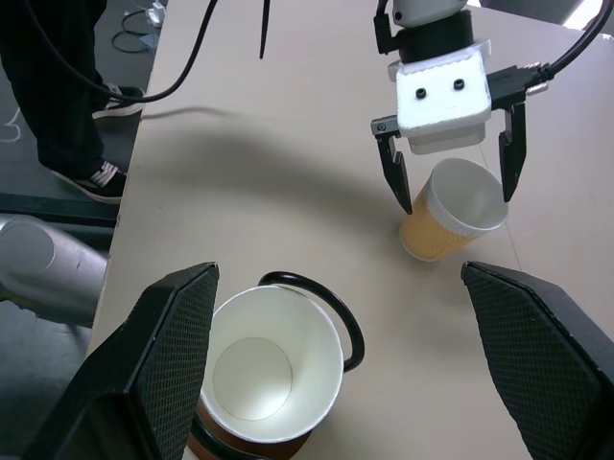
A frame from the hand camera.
Measured from the camera, the closer of the spot at column 164, row 337 and the spot at column 557, row 219 is the spot at column 164, row 337.
The depth of the spot at column 263, row 386 is 27.4 cm.
The estimated depth of the spot at column 144, row 140 from the camera is 36.3 cm.
The spot at column 586, row 424 is at a depth of 6.0 cm.
The distance between the lens and the spot at column 291, row 242 is 34.4 cm.
Straight-line distance, the spot at column 361, row 405 to the spot at column 586, row 424: 24.9 cm.
The range from the camera to the spot at column 361, row 405 is 28.7 cm.
